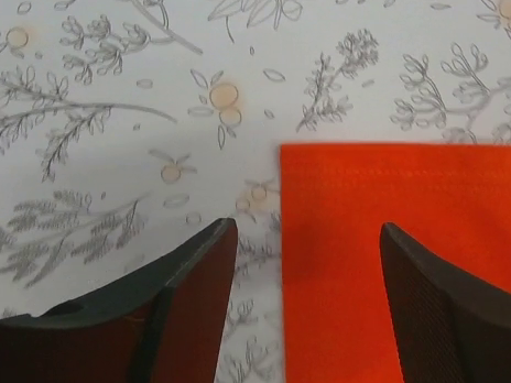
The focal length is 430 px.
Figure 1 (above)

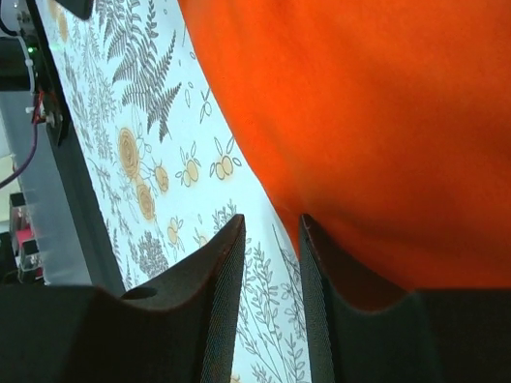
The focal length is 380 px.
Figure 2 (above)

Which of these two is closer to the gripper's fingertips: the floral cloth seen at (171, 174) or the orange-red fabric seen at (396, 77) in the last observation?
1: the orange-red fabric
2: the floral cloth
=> 1
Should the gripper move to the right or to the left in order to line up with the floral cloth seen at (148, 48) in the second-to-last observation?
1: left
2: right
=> 1
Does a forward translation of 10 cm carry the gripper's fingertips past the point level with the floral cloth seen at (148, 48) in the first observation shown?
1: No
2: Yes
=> 2
